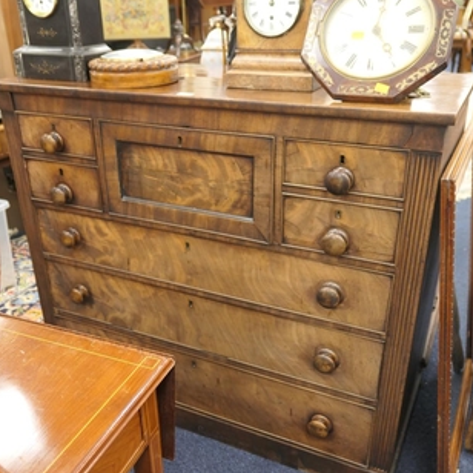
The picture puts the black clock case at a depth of 1.93 m.
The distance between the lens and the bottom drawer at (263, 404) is 2.06 m.
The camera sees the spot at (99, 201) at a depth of 2.02 m.
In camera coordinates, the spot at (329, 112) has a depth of 1.61 m.
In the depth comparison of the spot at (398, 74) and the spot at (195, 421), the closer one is the spot at (398, 74).
